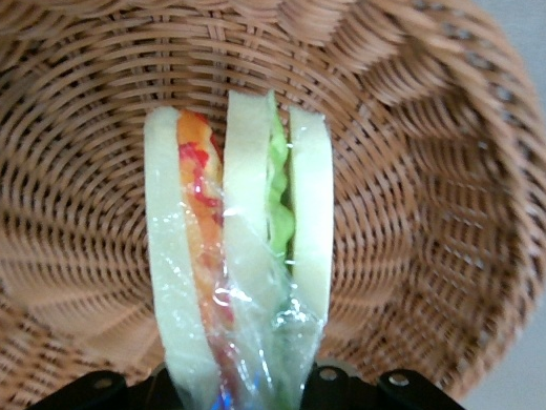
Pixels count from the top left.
Query: Which of the basket @ (424, 162) and the sandwich @ (240, 257) is the camera farther from?
A) the basket
B) the sandwich
Result: A)
Query: Any idea how far the sandwich @ (240, 257) is from the basket @ (424, 162)?
A) 0.248 metres
B) 0.105 metres
C) 0.162 metres
Result: B)
Query: Which sits in front relative to the camera, the surface at (148, 393) or the surface at (503, 19)?
A) the surface at (503, 19)
B) the surface at (148, 393)
Result: B)
